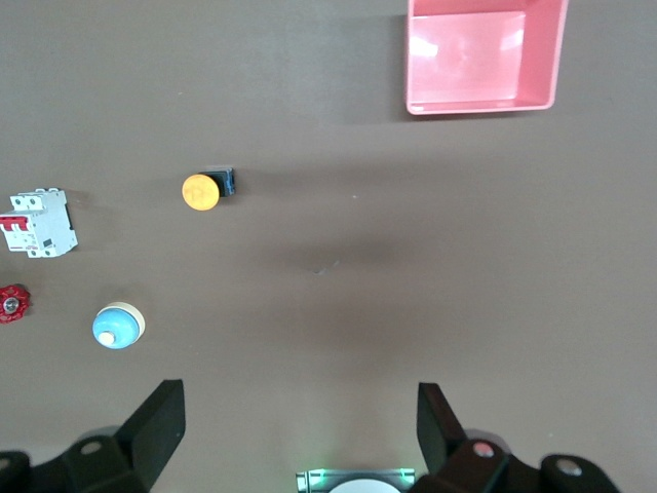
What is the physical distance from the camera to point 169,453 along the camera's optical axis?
0.453 feet

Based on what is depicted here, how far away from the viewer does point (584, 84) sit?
449 millimetres

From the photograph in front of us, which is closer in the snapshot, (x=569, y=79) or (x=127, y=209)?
(x=569, y=79)

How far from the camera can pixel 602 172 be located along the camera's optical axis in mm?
483

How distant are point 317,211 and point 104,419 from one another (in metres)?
0.487

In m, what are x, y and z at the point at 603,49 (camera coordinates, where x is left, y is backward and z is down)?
(-0.302, -0.437, -0.220)

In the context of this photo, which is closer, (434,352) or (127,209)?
(127,209)

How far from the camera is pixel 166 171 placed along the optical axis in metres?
0.489

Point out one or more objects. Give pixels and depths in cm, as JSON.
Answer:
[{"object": "pink box", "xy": [484, 57], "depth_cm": 44.0}]

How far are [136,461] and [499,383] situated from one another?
58.8 centimetres

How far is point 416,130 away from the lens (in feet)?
1.538

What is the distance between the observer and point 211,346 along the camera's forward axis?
57.6cm

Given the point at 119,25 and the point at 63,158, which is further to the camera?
the point at 63,158

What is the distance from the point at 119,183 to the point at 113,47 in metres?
0.155

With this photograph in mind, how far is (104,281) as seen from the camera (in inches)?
21.35

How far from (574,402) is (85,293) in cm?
73.8

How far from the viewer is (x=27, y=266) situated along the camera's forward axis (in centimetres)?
53.5

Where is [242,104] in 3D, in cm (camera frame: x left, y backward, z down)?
(10.3, -46.0, -16.7)
